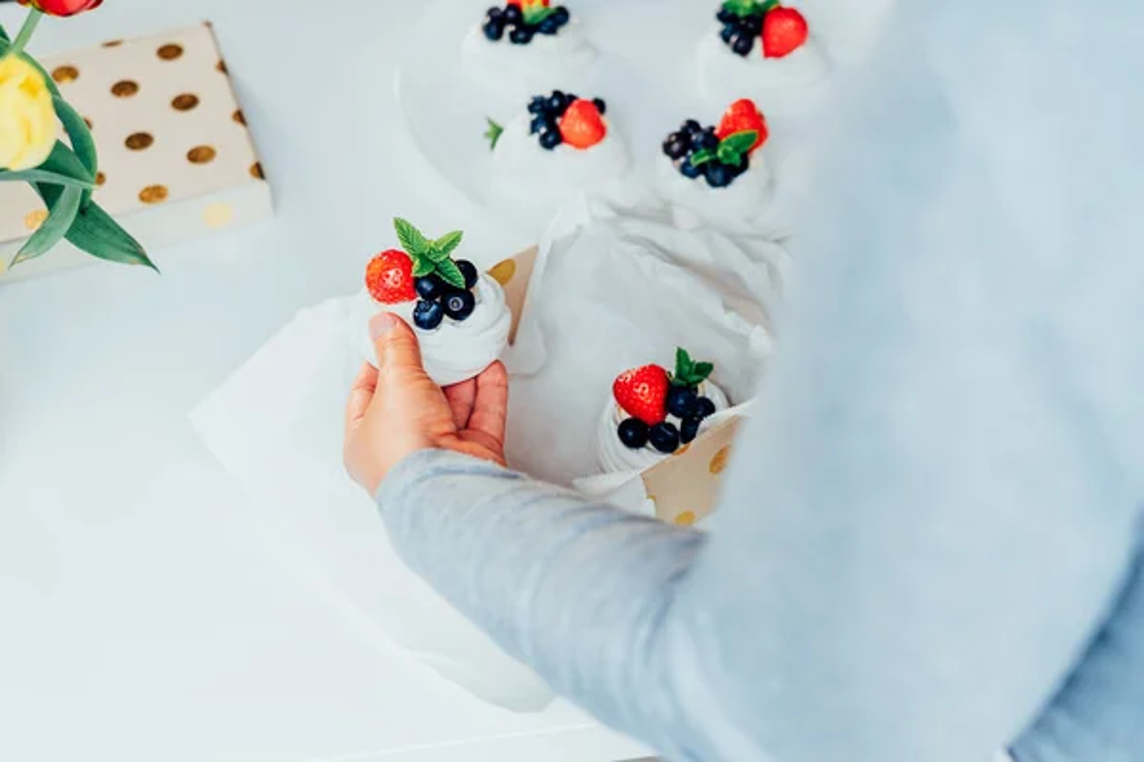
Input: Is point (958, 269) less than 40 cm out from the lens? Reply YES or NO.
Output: NO.
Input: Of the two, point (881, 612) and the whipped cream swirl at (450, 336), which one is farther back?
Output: The whipped cream swirl at (450, 336).
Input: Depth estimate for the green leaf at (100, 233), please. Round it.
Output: 91 cm.
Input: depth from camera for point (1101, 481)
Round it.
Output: 57 cm.
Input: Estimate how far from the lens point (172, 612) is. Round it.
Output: 89 cm.
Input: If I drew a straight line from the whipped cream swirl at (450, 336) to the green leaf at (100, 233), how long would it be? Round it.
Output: 17 cm.
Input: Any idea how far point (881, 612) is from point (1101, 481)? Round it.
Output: 8 cm.
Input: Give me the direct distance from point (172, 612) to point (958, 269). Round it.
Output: 47 cm.
